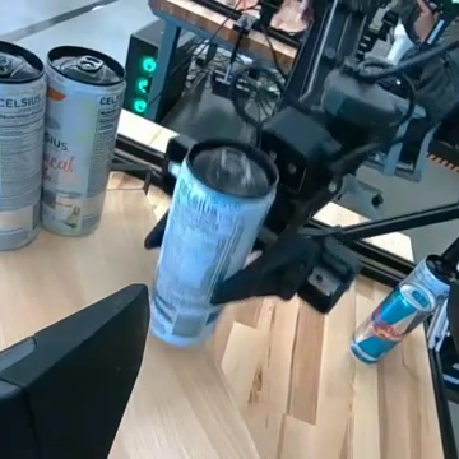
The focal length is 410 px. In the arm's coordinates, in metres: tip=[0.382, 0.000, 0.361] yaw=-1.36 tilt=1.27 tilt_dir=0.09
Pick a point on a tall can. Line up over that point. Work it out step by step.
Tall can: at (228, 174)
Where the gripper would land: below the image
Offset right in the image ≈ -0.012 m
Offset up in the image ≈ 0.131 m
Image right, in the arm's axes = (cos(yaw), sin(yaw)) = (cos(-1.36), sin(-1.36)) = (0.209, -0.978)
Image up, in the arm's axes = (-sin(yaw), cos(yaw)) = (0.978, 0.209)
Move = offset right × image right + offset up × image up = -0.012 × (0.209, -0.978) + 0.131 × (0.978, 0.209) = (0.126, 0.039) m
New position = tip + move = (0.382, 0.000) + (0.126, 0.039) = (0.508, 0.039) m
Length of the move = √(0.126² + 0.039²) = 0.132 m
Lined up before moving (within 0.02 m)? 0.132 ≥ 0.02, so no
